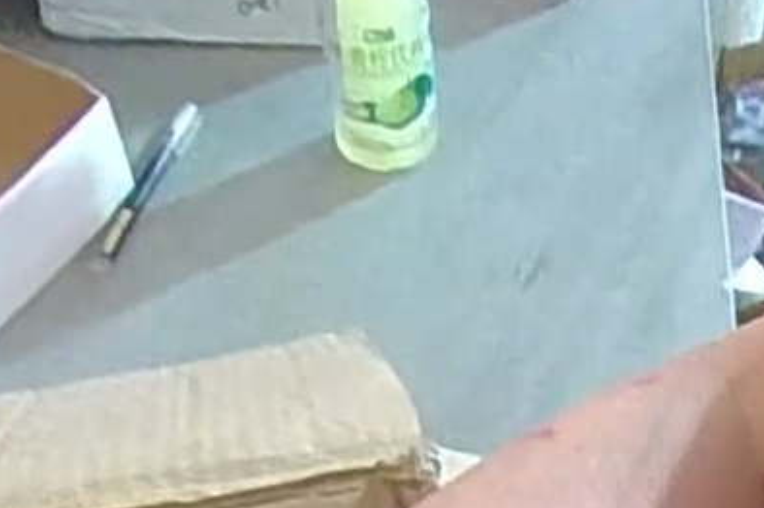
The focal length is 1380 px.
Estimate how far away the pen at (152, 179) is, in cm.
79.5
